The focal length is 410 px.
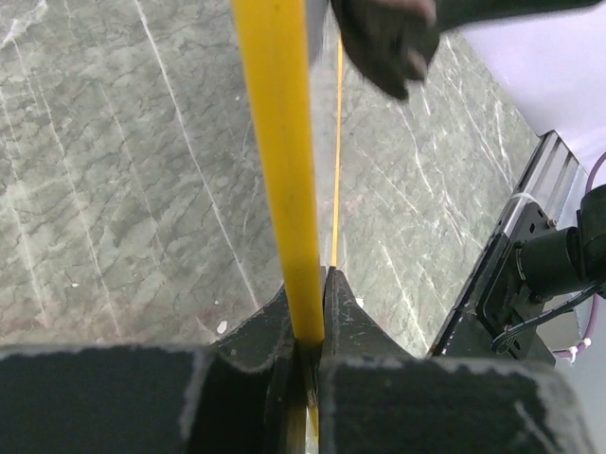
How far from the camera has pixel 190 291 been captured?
0.824 ft

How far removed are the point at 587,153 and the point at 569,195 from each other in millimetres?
103

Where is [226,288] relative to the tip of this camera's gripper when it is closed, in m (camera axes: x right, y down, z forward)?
(-0.055, 0.021, 0.113)

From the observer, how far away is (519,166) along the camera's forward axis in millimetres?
502

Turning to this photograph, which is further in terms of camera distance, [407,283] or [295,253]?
[407,283]

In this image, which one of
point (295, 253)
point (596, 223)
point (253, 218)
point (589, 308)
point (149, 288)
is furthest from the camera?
point (589, 308)

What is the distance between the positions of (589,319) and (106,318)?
50.7cm

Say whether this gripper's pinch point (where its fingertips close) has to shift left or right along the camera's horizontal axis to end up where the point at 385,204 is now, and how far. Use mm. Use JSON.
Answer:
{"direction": "right", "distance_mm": 67}

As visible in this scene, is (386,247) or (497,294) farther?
(497,294)

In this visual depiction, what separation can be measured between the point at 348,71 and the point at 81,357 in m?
0.40

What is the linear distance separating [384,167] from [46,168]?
25.7 centimetres

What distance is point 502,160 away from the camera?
19.08 inches

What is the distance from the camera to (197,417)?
1.30 inches

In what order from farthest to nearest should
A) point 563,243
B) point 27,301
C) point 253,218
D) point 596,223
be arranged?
point 563,243, point 596,223, point 253,218, point 27,301

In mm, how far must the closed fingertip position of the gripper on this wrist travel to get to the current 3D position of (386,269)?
194

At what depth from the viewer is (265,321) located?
0.09 m

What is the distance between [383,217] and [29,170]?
248 mm

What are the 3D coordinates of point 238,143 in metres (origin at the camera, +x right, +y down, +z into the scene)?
(-0.046, -0.061, 0.304)

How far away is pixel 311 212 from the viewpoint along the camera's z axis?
6.2 cm

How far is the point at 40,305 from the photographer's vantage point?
0.21m

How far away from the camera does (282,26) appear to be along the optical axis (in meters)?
0.04

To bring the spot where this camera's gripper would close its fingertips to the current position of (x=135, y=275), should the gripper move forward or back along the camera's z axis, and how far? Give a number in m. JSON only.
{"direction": "forward", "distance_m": 0.091}

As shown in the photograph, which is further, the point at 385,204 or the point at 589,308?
the point at 589,308

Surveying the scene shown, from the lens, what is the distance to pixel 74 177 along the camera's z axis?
242 millimetres

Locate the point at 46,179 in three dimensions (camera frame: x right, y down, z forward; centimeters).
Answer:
(-13.9, -2.6, 23.5)

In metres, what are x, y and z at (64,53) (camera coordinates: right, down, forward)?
(-0.146, -0.107, 0.264)

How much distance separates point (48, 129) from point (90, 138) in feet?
0.07
